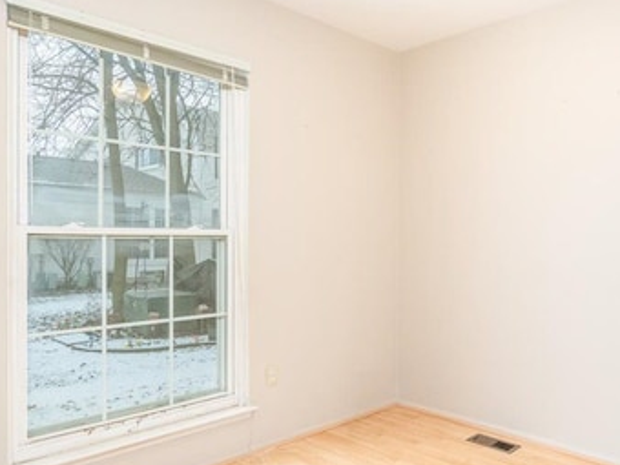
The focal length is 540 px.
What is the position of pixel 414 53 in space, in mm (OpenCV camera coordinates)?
(789, -1327, 3961)

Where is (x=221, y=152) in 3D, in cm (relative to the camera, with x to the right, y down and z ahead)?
(-47, -45, 319)

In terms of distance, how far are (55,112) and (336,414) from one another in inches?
94.2

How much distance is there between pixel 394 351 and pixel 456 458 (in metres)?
1.16

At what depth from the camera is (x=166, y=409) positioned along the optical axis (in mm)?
2989

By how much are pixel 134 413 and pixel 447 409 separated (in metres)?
1.99

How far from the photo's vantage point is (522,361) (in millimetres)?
3202

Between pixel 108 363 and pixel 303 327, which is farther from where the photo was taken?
pixel 303 327

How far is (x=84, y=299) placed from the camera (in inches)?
108

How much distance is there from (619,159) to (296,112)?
1938 mm

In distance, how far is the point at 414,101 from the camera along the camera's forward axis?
3955 mm

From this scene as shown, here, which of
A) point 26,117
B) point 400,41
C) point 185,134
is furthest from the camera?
point 400,41

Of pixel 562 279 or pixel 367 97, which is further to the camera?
pixel 367 97

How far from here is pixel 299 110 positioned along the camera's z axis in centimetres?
348

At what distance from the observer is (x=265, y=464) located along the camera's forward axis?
306cm

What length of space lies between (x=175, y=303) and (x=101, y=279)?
1.32ft

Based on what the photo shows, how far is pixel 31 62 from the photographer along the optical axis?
2607 mm

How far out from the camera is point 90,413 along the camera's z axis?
2.77 m

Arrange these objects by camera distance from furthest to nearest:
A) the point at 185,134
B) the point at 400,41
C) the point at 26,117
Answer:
the point at 400,41 > the point at 185,134 > the point at 26,117

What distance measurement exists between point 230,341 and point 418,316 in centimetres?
141

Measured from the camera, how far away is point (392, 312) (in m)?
4.02

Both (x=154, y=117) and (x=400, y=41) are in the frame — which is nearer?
(x=154, y=117)

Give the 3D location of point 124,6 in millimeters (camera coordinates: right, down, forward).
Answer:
(-856, -1083, 2825)
